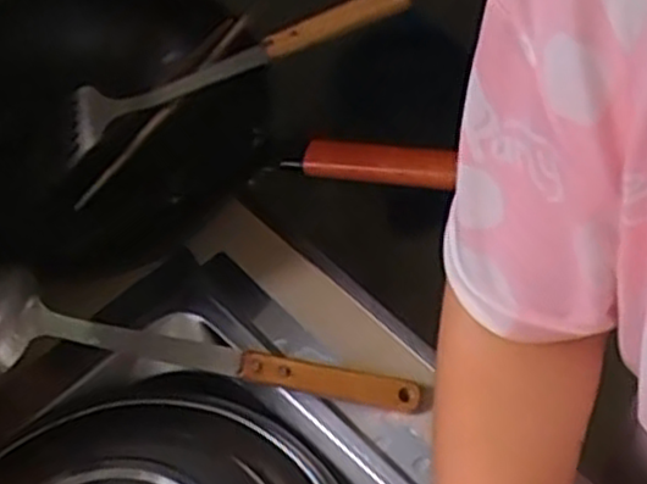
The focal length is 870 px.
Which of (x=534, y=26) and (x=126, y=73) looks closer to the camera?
(x=534, y=26)

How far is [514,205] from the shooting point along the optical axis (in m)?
0.385

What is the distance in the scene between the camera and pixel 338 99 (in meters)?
1.099

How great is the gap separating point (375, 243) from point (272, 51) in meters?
0.617

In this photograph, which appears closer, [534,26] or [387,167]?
[534,26]

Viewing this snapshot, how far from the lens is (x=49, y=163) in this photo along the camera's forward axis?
0.740m

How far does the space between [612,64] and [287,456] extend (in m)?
0.420

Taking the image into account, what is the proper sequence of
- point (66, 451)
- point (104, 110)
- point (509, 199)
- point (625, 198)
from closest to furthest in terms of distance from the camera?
1. point (625, 198)
2. point (509, 199)
3. point (66, 451)
4. point (104, 110)

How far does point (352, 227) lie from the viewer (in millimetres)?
1270

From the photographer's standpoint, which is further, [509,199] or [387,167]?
[387,167]

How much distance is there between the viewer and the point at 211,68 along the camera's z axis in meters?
0.729

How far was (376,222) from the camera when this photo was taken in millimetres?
1293

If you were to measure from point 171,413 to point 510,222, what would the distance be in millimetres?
346

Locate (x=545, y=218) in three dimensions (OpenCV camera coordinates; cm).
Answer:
(9.7, -1.0, 37.8)

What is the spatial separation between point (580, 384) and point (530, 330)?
0.201ft

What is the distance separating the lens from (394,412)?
2.049 ft

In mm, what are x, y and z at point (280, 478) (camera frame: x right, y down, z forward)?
(-31, 171, 619)

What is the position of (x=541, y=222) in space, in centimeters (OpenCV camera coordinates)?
(9.6, -0.8, 38.0)

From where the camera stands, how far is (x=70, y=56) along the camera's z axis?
0.782 metres

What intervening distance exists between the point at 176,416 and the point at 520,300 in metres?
0.323

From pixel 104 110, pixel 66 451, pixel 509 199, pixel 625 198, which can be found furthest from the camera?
pixel 104 110

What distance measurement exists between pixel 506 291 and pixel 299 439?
11.05 inches

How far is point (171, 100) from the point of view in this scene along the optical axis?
737mm
